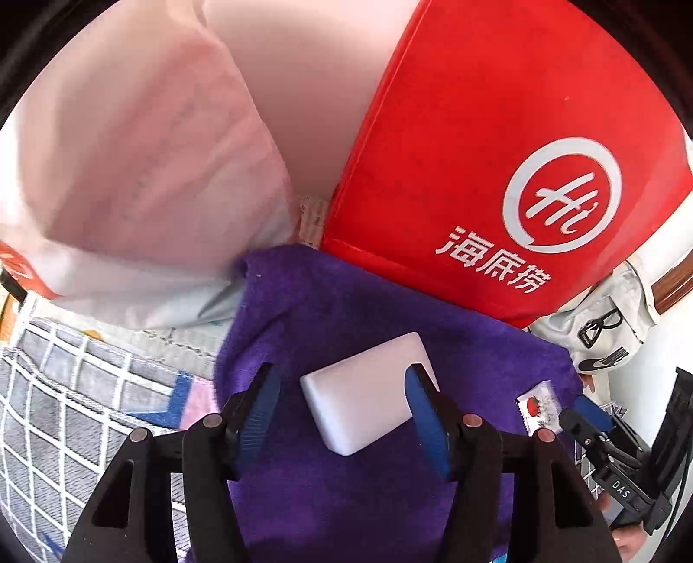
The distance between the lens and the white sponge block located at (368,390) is 14cm.
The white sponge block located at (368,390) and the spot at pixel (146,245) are 13cm apart.
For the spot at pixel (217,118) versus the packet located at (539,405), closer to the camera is the spot at pixel (217,118).
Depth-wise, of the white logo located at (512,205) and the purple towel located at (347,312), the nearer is the white logo.
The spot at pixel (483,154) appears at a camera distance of 10cm.
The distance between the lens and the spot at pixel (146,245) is 7cm.
